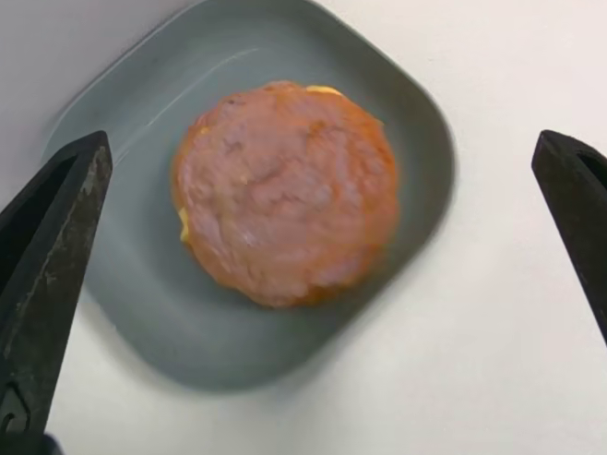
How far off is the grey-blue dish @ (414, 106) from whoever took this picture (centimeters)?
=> It's about 21.6cm away.
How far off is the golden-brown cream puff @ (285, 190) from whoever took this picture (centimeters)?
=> It's about 18.2cm away.
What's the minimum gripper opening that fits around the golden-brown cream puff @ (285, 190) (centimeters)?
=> roughly 7.1cm
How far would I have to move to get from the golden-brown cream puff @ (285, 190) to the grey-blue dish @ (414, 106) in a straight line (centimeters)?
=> About 6.6cm.
